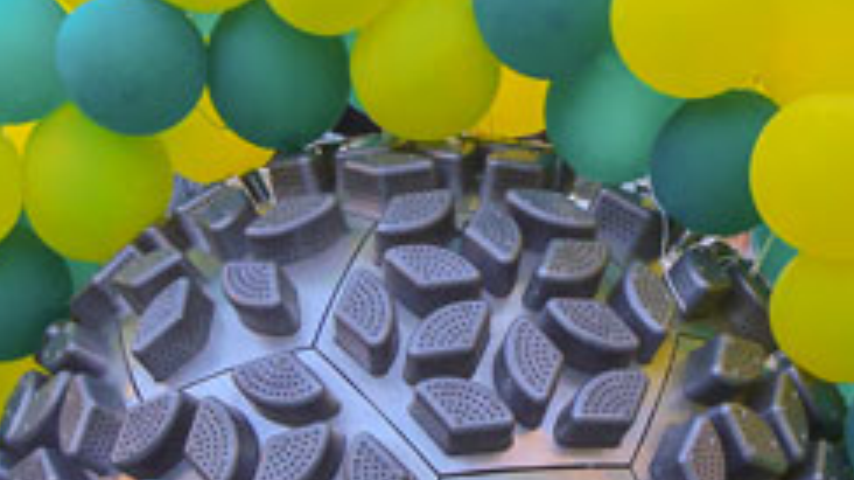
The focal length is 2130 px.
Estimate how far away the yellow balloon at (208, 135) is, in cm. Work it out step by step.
Edges: (196, 105), (263, 167)
Actual size ≈ 16.4 cm
Size in the image = √((263 - 196)² + (167 - 105)²) = 91 px
Distance = focal length · actual size / size in the image = 2130 · 16.4 / 91 = 383.9 cm
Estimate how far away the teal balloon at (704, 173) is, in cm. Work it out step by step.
Edges: (718, 95), (717, 237)
Actual size ≈ 22.2 cm
Size in the image = √((718 - 717)² + (237 - 95)²) = 142 px
Distance = focal length · actual size / size in the image = 2130 · 22.2 / 142 = 333.0 cm
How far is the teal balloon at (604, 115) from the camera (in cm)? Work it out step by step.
Edges: (549, 90), (649, 171)
Actual size ≈ 20.6 cm
Size in the image = √((649 - 549)² + (171 - 90)²) = 129 px
Distance = focal length · actual size / size in the image = 2130 · 20.6 / 129 = 340.1 cm
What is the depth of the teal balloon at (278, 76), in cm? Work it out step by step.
Edges: (259, 0), (259, 147)
Actual size ≈ 24.1 cm
Size in the image = 147 - 0 = 147 px
Distance = focal length · actual size / size in the image = 2130 · 24.1 / 147 = 349.2 cm
